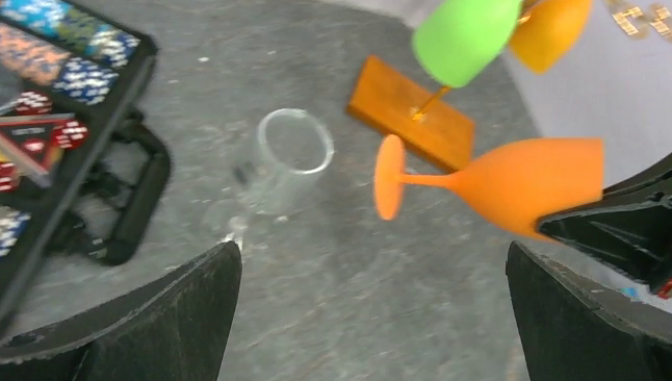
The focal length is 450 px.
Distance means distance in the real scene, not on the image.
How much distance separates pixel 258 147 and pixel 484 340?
0.41m

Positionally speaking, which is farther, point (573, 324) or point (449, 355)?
point (449, 355)

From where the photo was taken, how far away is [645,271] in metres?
0.28

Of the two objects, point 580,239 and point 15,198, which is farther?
point 15,198

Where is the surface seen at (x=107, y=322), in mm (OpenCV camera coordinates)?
(-42, 25, 88)

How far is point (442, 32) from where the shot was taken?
0.45 meters

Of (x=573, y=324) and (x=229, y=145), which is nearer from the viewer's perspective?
(x=573, y=324)

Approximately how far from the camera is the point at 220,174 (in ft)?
1.68

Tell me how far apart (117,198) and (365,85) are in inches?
14.43

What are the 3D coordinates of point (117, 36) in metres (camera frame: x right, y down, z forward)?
(-0.209, -0.147, 0.456)

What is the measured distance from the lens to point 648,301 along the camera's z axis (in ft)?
2.36

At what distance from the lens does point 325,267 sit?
516mm

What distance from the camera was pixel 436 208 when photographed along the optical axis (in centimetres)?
63.7

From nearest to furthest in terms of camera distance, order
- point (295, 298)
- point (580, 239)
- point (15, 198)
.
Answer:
point (580, 239) < point (15, 198) < point (295, 298)

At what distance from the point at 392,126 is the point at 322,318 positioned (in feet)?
0.97

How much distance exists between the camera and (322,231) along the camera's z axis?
0.54 m

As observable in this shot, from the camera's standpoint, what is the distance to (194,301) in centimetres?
11.3

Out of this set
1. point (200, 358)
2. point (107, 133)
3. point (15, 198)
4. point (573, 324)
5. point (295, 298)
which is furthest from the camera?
point (295, 298)

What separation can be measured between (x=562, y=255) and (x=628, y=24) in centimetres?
44.7

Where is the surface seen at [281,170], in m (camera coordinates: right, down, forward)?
(-0.039, -0.015, 0.334)

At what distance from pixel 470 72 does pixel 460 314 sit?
306 millimetres

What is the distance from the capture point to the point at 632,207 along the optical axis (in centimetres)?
26.7

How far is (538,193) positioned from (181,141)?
0.38 metres
